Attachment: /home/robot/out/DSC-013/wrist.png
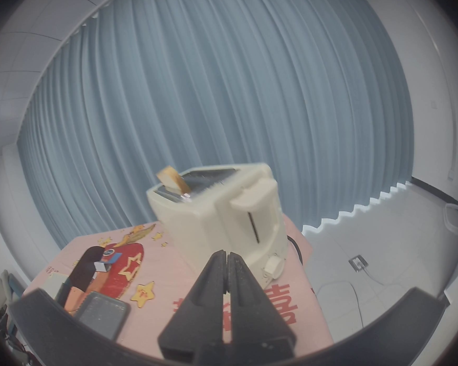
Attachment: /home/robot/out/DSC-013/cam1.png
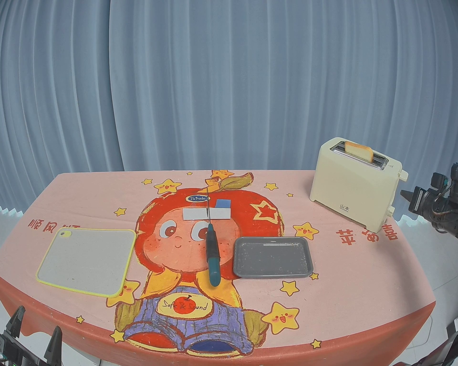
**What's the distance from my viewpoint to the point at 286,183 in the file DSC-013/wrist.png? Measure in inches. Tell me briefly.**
Looks like 39.7 inches.

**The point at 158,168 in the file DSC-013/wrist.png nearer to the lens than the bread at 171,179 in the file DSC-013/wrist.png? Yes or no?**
No.

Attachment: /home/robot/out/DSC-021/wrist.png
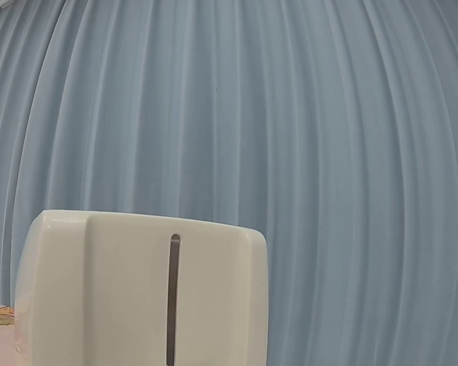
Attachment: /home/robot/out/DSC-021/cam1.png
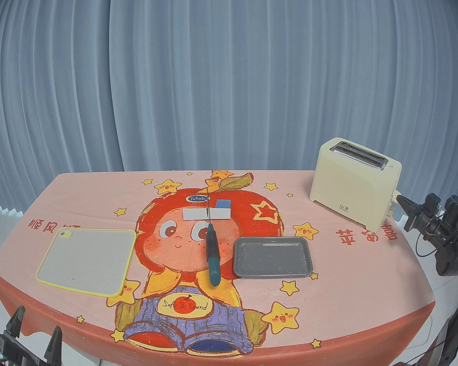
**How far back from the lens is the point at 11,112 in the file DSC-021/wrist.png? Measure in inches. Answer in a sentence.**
It's about 45.8 inches away.

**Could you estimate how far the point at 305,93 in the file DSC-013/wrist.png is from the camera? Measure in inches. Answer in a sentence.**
Its depth is about 29.9 inches.

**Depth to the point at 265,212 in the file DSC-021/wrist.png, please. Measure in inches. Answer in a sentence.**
It's 36.8 inches away.

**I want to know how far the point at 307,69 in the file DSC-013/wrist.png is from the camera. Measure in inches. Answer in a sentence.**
I'd say 27.5 inches.

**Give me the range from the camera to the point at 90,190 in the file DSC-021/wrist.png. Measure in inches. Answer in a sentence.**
The point at 90,190 in the file DSC-021/wrist.png sits about 38.1 inches away.

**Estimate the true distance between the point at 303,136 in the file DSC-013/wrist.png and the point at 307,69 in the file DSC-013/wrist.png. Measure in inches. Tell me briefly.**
Close to 19.8 inches.

